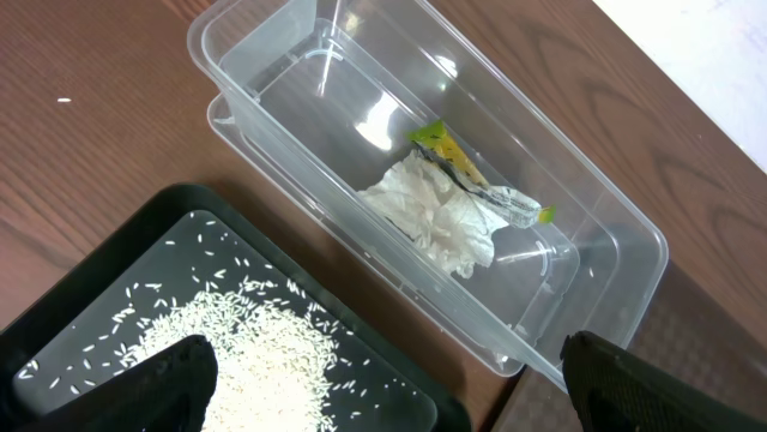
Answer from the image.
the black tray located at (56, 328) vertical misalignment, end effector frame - Down: 102 millimeters.
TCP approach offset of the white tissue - 194 millimeters.
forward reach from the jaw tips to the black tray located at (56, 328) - 120 millimeters.
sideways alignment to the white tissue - Right: 48 millimeters.
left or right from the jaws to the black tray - Left.
